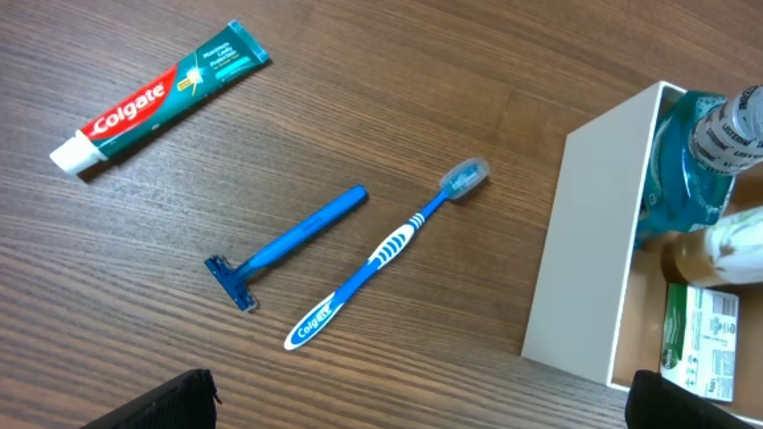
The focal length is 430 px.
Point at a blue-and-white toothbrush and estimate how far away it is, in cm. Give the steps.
Location: (471, 171)
Opposite edges: (285, 343), (483, 160)
Span in the image = √((483 - 285)² + (343 - 160)²) = 270 px
Physical span ≈ 18.5 cm
Distance = focal length · physical span / span in the image = 430 · 18.5 / 270 = 29.5 cm
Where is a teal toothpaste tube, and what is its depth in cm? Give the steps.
Location: (233, 53)
Opposite edges: (65, 172), (253, 38)
Span in the image = √((253 - 65)² + (172 - 38)²) = 231 px
Physical span ≈ 14.2 cm
Distance = focal length · physical span / span in the image = 430 · 14.2 / 231 = 26.4 cm
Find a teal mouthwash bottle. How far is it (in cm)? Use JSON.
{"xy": [718, 134], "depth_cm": 20.8}
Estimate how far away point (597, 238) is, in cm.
27.1
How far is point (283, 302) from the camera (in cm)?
28.7
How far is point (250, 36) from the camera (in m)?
0.294
